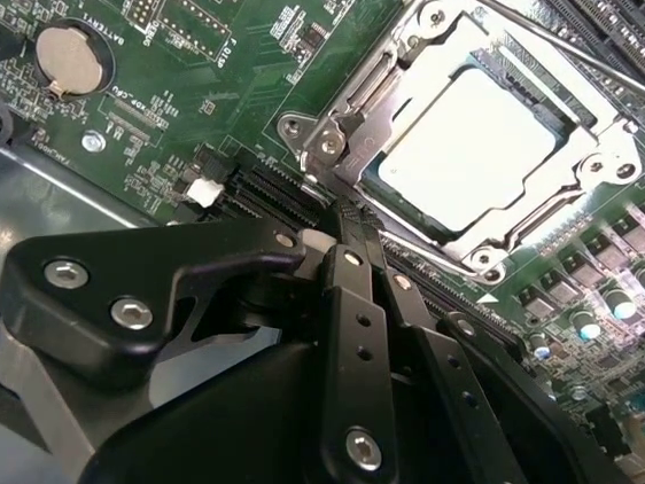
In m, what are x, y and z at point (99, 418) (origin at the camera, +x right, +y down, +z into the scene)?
(-0.033, 0.026, 0.065)

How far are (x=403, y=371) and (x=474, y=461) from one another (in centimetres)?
3.0

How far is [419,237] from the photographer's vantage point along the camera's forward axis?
0.17m

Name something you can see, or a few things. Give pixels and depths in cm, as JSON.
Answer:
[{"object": "coin battery", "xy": [70, 54], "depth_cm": 13.5}, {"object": "cpu cover", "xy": [348, 110], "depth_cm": 13.8}, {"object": "thin metal lever", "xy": [379, 82], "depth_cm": 13.3}]

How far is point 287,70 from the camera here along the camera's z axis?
0.14m

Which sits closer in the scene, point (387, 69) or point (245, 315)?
point (245, 315)

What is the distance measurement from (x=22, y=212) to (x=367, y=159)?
0.12m

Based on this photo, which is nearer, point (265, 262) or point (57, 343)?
point (57, 343)

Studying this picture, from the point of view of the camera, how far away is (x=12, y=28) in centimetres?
13.8

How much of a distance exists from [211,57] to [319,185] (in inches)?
2.07

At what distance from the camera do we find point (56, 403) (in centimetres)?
6.6

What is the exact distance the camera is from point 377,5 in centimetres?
12.8

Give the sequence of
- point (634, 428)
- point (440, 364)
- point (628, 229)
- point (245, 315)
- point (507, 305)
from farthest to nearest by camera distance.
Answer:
point (634, 428) → point (507, 305) → point (628, 229) → point (245, 315) → point (440, 364)

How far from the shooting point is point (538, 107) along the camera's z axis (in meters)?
0.14

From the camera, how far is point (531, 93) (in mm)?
135

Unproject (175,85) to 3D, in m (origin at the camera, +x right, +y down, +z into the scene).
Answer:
(-0.047, -0.050, 0.144)

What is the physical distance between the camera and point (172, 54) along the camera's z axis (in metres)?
0.14

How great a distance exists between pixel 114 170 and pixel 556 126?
14.8 cm
